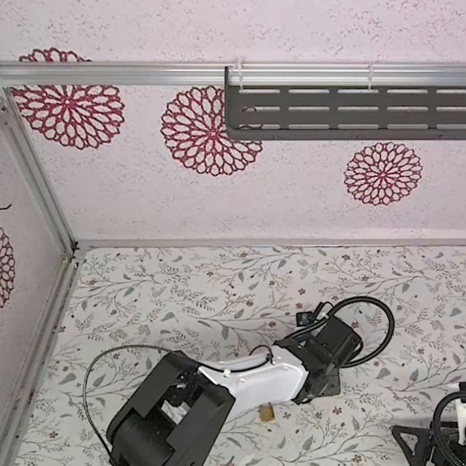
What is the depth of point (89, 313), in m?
1.112
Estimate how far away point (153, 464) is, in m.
0.520
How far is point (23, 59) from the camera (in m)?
0.938
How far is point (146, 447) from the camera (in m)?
0.527
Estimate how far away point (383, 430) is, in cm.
94.3
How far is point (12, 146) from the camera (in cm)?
103.6
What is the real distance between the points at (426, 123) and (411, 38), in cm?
14.6
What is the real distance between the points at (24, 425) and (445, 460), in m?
0.743
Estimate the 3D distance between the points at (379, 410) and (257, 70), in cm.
65.1
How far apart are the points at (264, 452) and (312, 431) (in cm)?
9.5
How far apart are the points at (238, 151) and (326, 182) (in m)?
0.206
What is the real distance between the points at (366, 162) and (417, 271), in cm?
26.8
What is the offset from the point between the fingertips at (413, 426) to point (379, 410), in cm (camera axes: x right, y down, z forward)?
-4.0, -0.3, 10.0
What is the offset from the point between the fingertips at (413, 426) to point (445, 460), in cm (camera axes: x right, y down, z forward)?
2.2, 2.3, -10.4
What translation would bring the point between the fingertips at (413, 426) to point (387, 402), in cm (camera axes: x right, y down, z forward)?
-2.4, -1.5, 11.0
